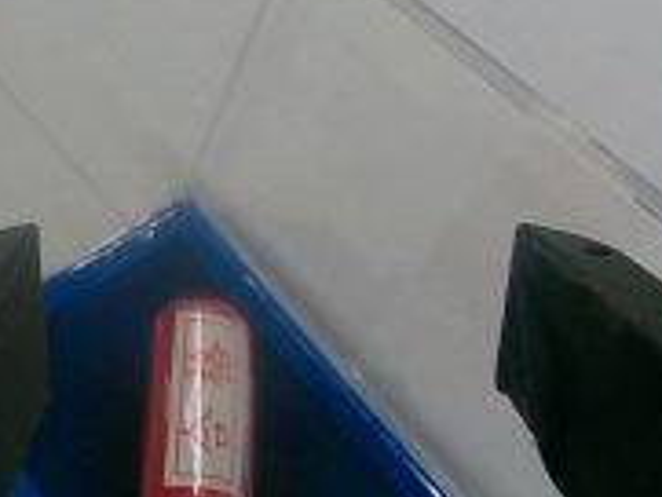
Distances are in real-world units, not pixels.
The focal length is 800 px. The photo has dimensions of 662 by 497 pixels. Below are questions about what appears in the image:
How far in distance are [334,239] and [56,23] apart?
129mm

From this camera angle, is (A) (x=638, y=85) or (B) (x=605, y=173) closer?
(B) (x=605, y=173)

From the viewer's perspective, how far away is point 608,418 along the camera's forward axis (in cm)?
8.6

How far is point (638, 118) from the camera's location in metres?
0.282

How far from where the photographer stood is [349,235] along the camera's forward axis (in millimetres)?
240

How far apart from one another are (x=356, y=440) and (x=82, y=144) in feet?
0.418

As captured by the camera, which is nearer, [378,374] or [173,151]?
[378,374]

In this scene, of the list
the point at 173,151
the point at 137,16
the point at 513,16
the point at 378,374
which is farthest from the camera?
the point at 513,16

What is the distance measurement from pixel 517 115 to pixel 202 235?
0.397 feet

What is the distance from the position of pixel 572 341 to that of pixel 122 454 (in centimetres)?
12.2

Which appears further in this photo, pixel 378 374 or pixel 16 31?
pixel 16 31

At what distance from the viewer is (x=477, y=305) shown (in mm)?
234

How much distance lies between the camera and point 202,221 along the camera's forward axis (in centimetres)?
21.5

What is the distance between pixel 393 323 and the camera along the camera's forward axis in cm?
22.7

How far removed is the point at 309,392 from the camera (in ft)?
0.640

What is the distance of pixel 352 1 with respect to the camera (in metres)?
0.296

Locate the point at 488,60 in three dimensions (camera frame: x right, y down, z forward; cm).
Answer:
(5.3, -6.6, 28.7)

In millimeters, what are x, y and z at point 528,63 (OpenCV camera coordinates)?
(67, -64, 289)

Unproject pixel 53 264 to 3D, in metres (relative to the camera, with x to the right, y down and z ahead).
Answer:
(-0.080, 0.005, 0.220)

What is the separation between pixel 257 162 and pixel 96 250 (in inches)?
2.57

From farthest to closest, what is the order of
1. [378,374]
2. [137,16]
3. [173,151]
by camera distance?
[137,16]
[173,151]
[378,374]

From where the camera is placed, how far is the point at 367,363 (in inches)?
8.63

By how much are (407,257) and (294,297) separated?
3.7 centimetres
